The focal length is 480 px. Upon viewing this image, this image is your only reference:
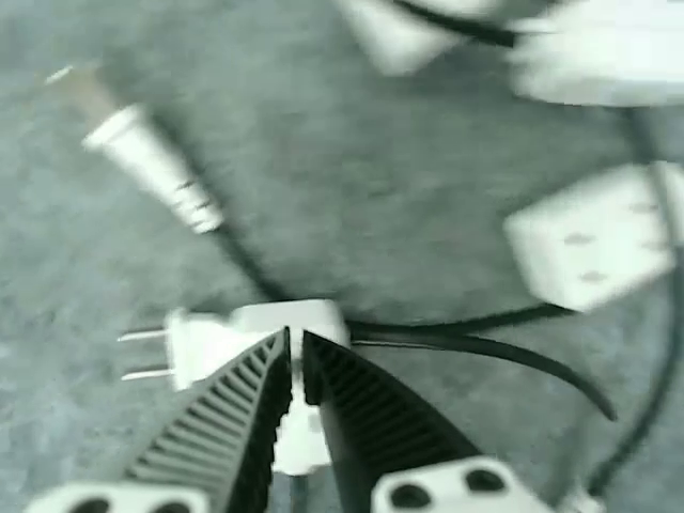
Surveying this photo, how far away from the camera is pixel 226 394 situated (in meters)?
0.094

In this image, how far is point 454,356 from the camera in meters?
0.153

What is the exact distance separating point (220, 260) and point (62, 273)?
4.7 cm

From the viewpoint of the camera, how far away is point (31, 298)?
0.147 m

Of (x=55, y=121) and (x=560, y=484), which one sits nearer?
(x=55, y=121)

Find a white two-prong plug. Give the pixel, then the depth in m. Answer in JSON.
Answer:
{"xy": [230, 337], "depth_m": 0.136}

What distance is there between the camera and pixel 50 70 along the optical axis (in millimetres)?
124

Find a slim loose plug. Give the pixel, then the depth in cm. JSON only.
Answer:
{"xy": [150, 171], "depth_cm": 13.1}

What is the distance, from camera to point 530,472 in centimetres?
17.4

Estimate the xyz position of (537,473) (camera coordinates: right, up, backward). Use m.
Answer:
(0.073, -0.079, -0.175)

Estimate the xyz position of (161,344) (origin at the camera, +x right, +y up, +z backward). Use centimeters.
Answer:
(-5.3, -2.9, -15.2)

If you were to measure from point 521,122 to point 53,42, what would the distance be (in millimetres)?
122

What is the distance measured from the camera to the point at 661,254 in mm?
139

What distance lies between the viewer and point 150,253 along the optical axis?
0.467 ft

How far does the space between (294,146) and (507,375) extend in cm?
9.8

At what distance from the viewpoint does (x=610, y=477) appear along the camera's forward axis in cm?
17.5

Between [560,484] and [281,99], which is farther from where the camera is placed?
[560,484]

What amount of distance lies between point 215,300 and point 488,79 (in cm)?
9.8
